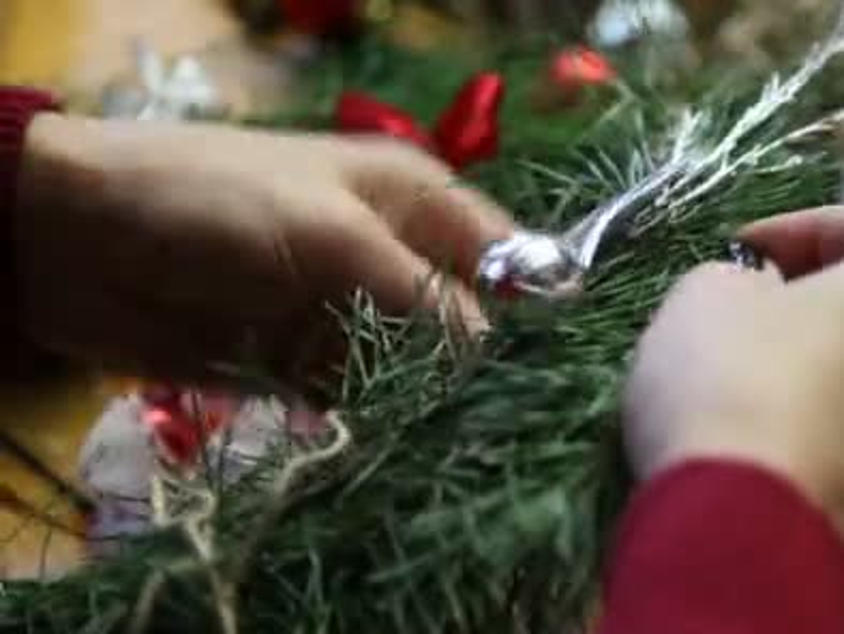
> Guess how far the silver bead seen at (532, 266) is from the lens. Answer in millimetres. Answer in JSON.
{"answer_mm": 825}
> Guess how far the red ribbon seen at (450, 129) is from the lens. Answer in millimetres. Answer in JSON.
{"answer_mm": 1074}
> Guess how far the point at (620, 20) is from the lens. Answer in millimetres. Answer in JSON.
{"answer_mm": 1135}
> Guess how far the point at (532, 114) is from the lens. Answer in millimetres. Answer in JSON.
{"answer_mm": 1103}
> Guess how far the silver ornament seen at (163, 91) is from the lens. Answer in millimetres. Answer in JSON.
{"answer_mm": 1141}
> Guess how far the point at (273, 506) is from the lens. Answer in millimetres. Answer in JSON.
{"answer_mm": 750}
